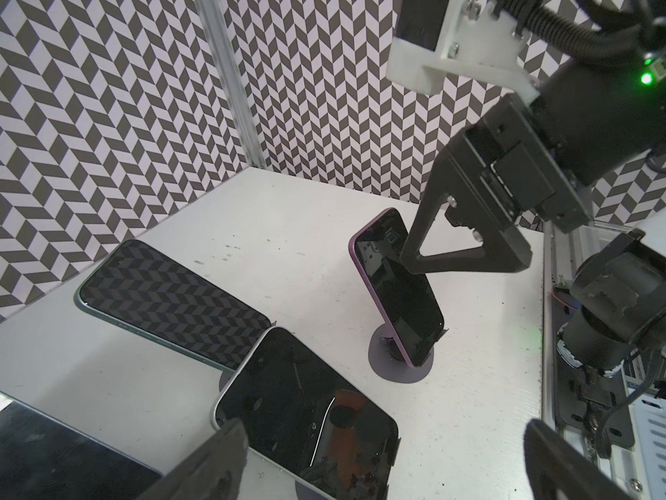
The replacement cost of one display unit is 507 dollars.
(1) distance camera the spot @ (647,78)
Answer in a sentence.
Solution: In camera coordinates, the spot @ (647,78) has a depth of 0.097 m.
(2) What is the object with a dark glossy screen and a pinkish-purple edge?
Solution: A phone.
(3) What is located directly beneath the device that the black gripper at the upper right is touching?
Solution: A round-based stand is beneath the device.
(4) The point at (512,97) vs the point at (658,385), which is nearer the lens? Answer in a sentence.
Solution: Between the point at (512,97) and the point at (658,385), the lens is nearest to the point at (512,97).
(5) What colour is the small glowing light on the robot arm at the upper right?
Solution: The small glowing light is green.
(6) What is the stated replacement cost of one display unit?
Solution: 507 dollars.
